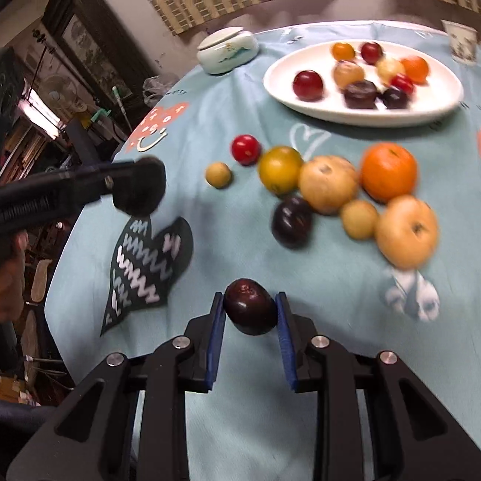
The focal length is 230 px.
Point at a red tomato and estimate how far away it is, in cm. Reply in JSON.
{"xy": [245, 147], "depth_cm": 20.5}
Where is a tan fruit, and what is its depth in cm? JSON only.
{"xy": [360, 216], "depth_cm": 13.3}
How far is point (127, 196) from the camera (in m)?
0.123
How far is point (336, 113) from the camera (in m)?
0.159
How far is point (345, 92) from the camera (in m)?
0.179
